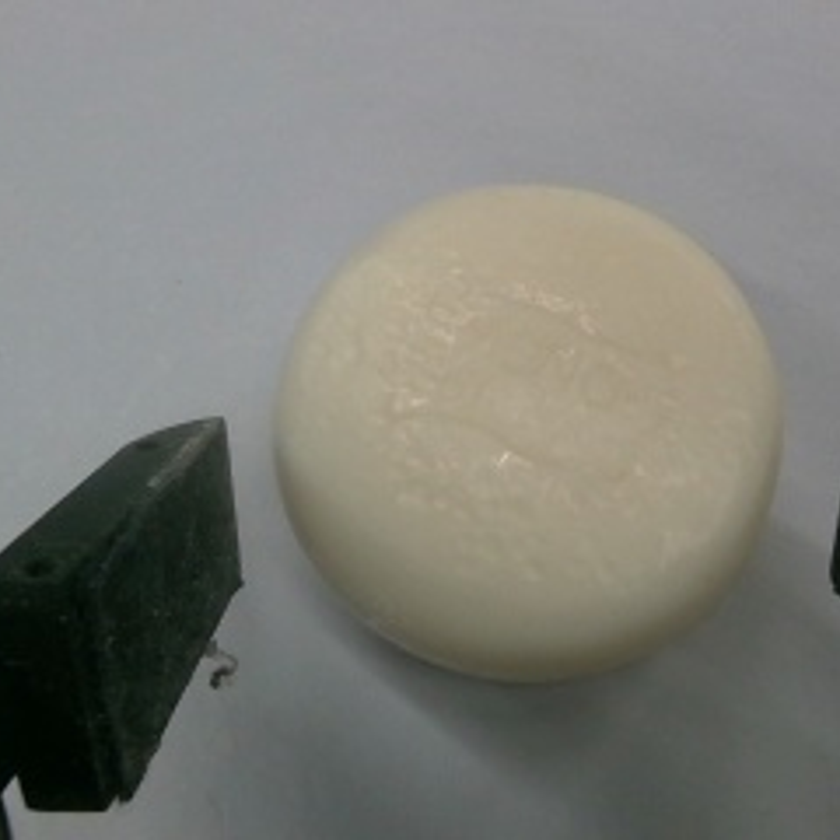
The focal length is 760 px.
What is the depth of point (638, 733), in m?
0.109
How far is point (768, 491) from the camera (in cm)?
9.0
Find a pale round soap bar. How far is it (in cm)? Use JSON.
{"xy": [530, 418], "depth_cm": 9.0}
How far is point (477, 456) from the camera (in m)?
0.089
